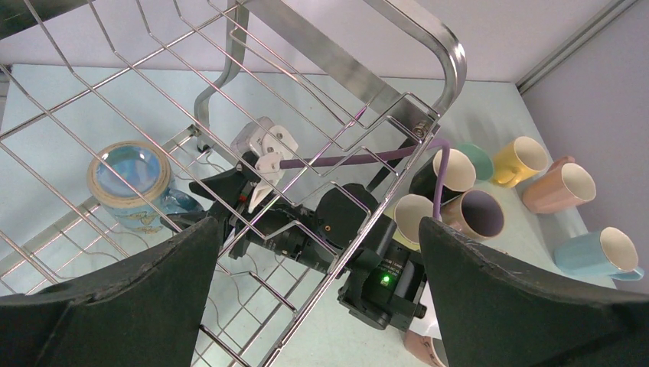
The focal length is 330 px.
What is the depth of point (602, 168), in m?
0.750
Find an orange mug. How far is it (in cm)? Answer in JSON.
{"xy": [562, 190], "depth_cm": 63.3}
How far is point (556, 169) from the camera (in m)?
0.653
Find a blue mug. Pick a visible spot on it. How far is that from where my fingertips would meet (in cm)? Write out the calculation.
Where the fingertips would meet: pixel (322, 223), depth ≈ 14.9 cm
Blue mug: pixel (595, 254), depth ≈ 59.4 cm
Forward = object depth − fingertip depth = 59.4 − 14.9 = 44.5 cm
Right of the fingertips ≈ 49.3 cm
Down from the fingertips ≈ 10.9 cm
Distance = √(forward² + right² + down²) = √(44.5² + 49.3² + 10.9²) = 67.3 cm
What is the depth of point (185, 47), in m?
0.587
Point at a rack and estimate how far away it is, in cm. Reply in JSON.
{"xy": [249, 305], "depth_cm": 49.1}
